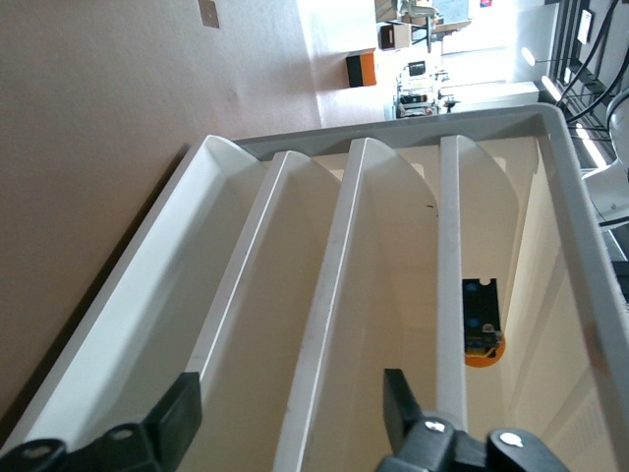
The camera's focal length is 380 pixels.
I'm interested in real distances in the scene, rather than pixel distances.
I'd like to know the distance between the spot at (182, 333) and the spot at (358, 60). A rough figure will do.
0.74 meters
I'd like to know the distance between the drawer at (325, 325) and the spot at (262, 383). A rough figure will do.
0.06 meters
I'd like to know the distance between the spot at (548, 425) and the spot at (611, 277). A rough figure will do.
0.13 meters
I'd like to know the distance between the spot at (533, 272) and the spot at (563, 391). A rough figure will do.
0.09 meters
